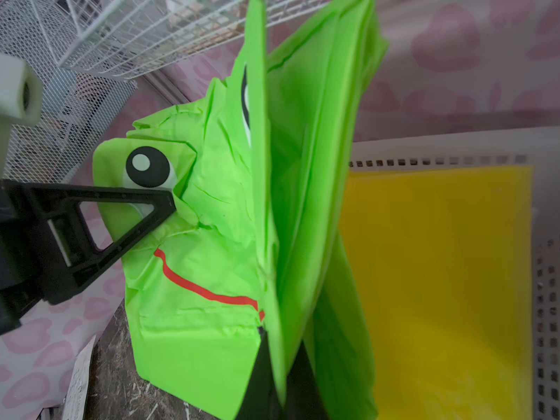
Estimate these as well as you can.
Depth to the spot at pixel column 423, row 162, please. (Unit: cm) ~22.8 centimetres
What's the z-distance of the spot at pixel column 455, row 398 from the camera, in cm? ~14.2 centimetres
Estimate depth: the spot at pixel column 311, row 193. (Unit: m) ~0.077 metres
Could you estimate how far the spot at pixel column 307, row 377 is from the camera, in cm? ~7.1 centimetres
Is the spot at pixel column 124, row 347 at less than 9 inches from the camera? no
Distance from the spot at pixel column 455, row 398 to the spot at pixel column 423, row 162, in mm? ~173 millimetres
